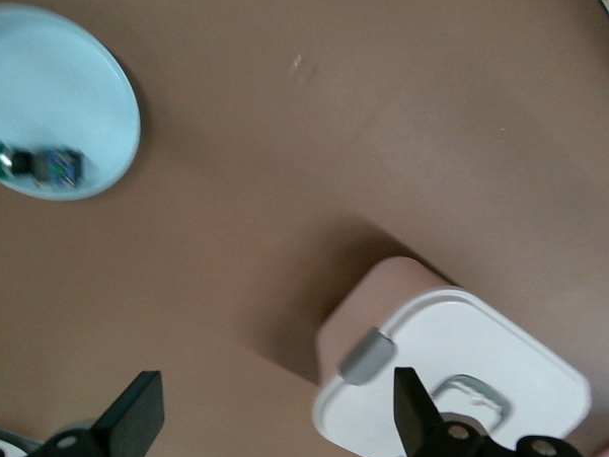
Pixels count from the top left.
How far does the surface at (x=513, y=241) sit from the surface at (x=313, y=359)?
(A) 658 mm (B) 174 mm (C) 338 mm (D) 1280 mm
C
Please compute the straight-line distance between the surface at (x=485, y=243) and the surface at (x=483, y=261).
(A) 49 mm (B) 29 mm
B
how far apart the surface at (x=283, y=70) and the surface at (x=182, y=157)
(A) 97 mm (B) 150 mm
B
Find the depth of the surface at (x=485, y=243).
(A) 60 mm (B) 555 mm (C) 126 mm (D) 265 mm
B
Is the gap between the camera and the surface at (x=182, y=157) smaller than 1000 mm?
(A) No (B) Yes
B
